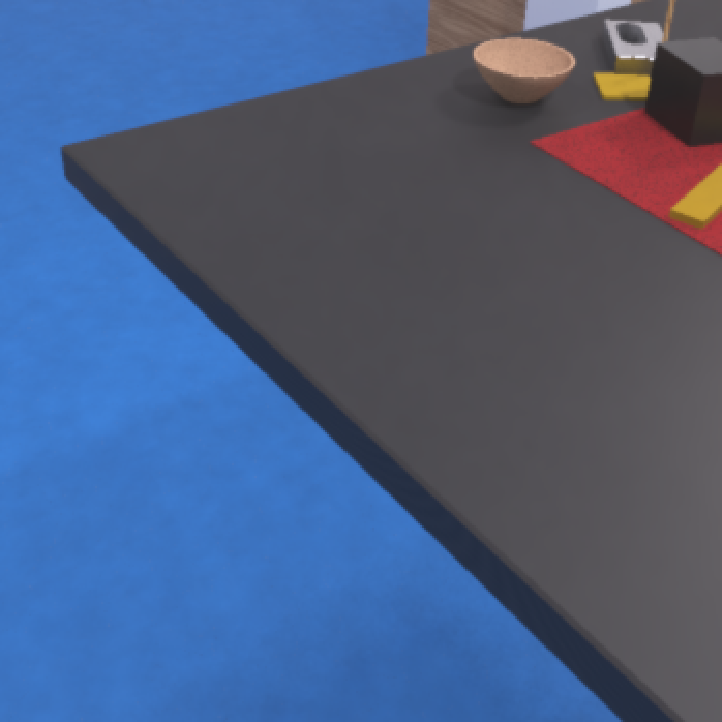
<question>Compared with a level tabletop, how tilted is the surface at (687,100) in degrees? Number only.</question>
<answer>89</answer>
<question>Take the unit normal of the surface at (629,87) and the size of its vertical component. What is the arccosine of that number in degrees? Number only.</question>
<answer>2</answer>
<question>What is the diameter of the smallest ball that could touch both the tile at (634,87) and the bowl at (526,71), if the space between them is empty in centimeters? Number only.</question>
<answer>3.8</answer>
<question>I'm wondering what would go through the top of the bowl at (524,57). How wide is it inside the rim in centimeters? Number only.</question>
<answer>7.7</answer>
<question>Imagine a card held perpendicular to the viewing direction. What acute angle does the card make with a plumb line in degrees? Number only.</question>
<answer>39</answer>
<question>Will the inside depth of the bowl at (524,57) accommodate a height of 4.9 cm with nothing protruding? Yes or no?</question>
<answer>No</answer>
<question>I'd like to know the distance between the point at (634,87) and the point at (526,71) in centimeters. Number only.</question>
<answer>9.2</answer>
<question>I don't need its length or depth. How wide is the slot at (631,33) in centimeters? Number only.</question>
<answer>2.5</answer>
